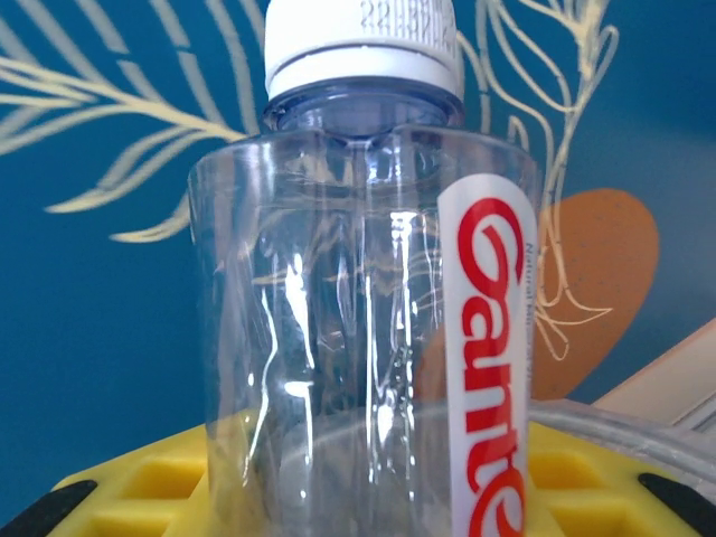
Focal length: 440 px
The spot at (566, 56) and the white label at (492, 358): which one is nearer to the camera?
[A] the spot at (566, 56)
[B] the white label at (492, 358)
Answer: [B] the white label at (492, 358)
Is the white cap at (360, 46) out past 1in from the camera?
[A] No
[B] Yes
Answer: [B] Yes
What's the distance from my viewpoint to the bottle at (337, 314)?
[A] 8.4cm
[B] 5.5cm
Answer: [B] 5.5cm
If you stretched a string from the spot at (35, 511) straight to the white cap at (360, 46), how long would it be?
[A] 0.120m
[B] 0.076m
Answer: [B] 0.076m
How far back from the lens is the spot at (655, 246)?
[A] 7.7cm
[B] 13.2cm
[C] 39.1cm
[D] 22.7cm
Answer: [D] 22.7cm
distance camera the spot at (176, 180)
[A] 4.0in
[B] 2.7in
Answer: [A] 4.0in
